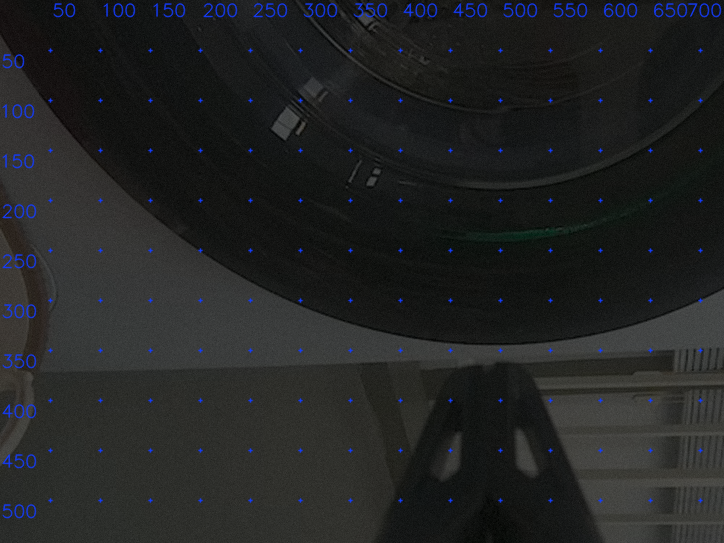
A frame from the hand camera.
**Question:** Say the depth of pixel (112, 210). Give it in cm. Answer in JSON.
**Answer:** {"result_cm": 47.1}

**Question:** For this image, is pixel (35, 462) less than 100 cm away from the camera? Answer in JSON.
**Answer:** {"result": true}

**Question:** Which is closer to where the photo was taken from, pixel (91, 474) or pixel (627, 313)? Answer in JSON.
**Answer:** {"result": "pixel (627, 313)"}

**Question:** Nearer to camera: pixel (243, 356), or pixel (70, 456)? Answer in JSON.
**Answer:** {"result": "pixel (243, 356)"}

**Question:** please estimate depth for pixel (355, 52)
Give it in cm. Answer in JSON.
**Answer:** {"result_cm": 42.8}

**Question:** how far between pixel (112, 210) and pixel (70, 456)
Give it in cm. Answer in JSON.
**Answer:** {"result_cm": 39.0}

